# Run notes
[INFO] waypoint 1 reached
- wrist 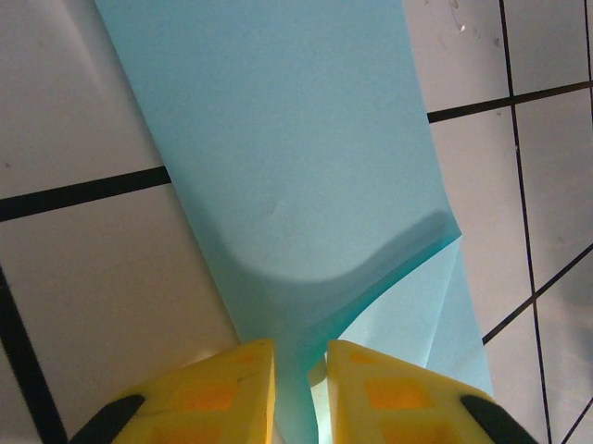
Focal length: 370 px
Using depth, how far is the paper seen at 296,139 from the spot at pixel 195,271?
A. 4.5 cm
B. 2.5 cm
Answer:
A. 4.5 cm
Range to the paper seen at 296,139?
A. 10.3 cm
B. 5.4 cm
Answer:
A. 10.3 cm
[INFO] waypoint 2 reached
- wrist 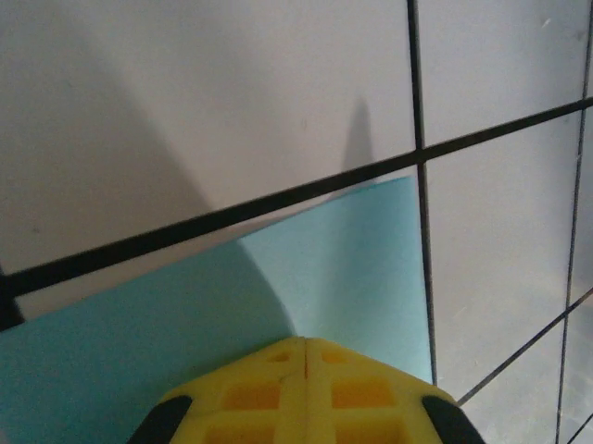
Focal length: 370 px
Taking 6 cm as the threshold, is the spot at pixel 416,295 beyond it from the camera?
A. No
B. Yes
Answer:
B. Yes
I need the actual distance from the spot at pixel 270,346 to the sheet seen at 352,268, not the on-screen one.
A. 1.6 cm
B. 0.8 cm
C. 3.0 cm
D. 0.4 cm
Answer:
C. 3.0 cm
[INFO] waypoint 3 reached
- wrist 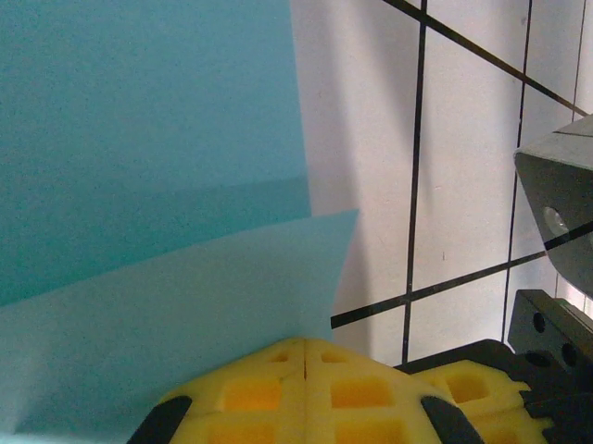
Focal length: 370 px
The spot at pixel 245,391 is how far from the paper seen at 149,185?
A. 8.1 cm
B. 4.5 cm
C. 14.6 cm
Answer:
B. 4.5 cm
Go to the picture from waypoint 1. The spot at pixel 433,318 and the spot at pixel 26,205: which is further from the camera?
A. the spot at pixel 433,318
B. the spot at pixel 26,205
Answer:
A. the spot at pixel 433,318
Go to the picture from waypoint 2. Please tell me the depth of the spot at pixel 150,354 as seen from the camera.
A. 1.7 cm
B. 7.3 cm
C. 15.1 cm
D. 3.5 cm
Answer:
B. 7.3 cm
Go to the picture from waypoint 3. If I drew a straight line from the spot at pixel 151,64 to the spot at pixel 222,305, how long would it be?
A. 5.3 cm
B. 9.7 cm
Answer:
A. 5.3 cm
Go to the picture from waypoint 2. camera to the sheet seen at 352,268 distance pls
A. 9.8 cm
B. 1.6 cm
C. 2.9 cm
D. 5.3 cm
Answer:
A. 9.8 cm
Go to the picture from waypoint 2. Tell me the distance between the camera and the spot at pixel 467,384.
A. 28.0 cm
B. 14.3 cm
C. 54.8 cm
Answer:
B. 14.3 cm
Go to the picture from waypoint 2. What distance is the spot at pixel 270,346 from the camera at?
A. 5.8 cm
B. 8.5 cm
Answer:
B. 8.5 cm
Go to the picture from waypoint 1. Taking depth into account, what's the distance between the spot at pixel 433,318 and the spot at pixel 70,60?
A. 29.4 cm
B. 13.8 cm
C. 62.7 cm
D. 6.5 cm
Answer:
B. 13.8 cm
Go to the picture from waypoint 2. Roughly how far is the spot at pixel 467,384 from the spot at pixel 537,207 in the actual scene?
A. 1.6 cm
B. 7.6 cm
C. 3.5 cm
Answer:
B. 7.6 cm
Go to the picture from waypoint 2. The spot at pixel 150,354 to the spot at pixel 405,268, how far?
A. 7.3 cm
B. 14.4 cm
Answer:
A. 7.3 cm
